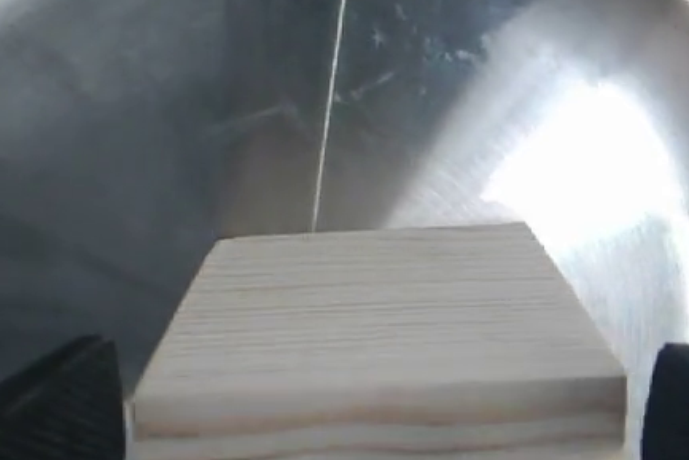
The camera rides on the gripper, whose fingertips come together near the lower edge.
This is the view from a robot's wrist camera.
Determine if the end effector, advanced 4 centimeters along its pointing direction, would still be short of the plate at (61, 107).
Yep
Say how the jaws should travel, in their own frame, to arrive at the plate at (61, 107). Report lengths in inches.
Move 2.9 inches left, 1.3 inches up and 3.1 inches forward.
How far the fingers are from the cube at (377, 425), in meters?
It measures 0.012 meters.
